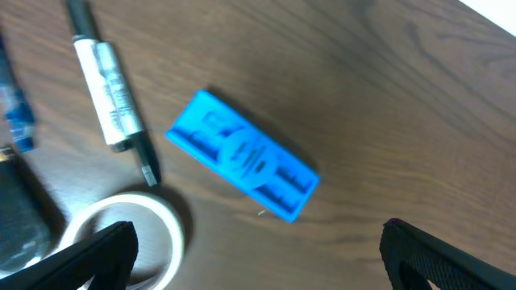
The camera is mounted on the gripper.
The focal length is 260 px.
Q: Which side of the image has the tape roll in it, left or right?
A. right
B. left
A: B.
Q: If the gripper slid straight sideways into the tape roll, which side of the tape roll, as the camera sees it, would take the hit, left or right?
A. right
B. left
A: A.
